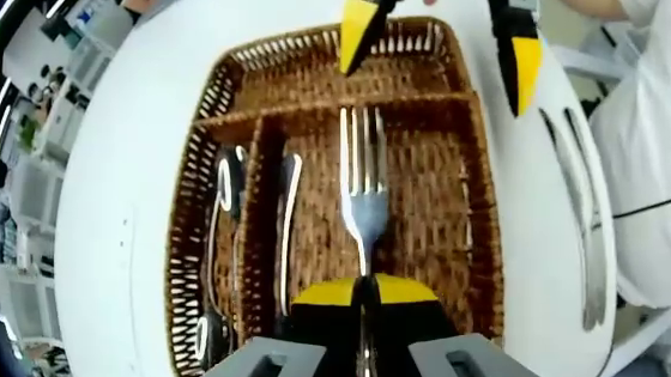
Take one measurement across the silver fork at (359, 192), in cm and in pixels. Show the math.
Real size ≈ 2.6 cm
Edge pixels: (340, 192), (387, 192)
Apparent size = 387 - 340 = 47 px
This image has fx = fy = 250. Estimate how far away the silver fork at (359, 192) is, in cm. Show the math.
Depth = focal length × real size / apparent size = 250 × 2.6 / 47 = 13.8 cm
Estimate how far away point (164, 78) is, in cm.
33.4
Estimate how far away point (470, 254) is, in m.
0.167
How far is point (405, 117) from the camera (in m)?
0.194
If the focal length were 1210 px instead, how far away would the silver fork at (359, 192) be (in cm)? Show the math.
Depth = focal length × real size / apparent size = 1210 × 2.6 / 47 = 66.9 cm
